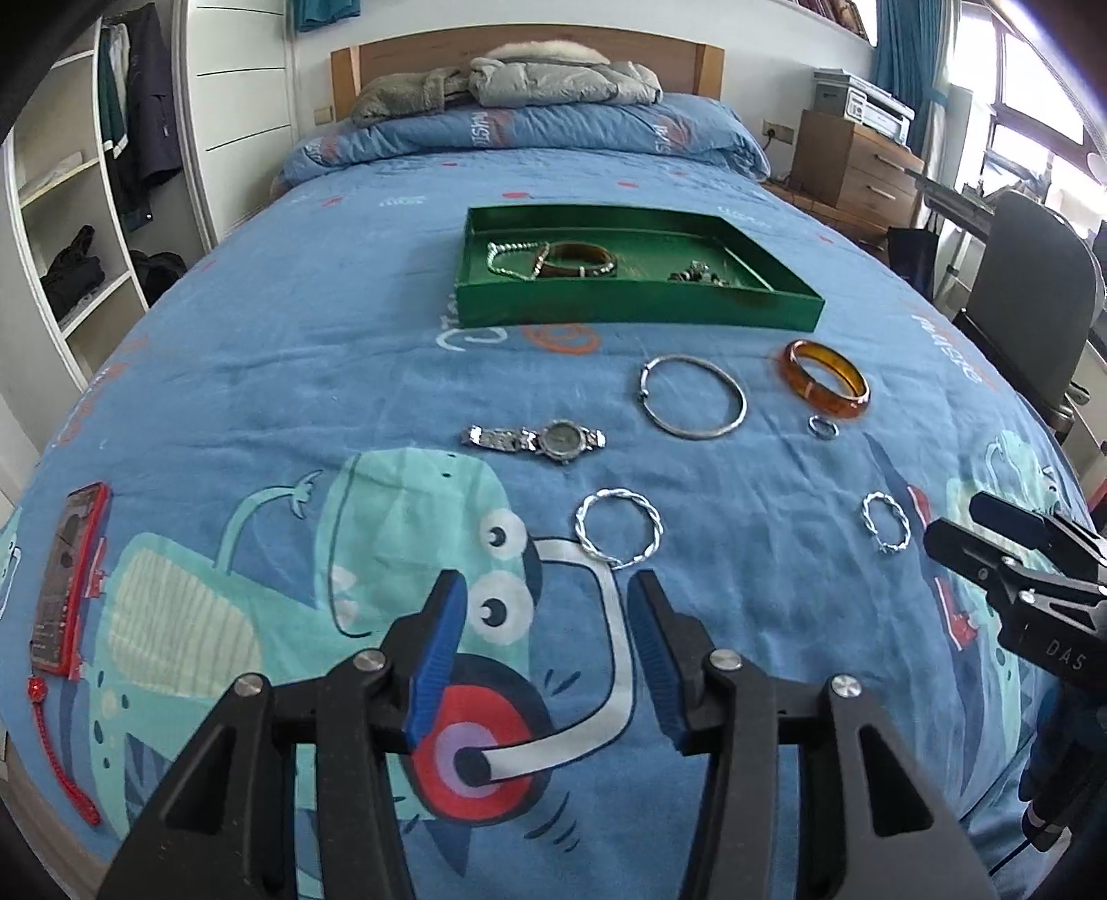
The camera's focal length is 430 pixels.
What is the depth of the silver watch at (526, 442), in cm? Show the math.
Physical span: about 7.4 cm
Edge pixels: (462, 442), (605, 442)
Apparent span = 605 - 462 = 143 px
Depth = focal length * physical span / apparent span = 430 * 7.4 / 143 = 22.3 cm
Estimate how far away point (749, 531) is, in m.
0.186
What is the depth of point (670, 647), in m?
0.081
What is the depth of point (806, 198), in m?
1.202
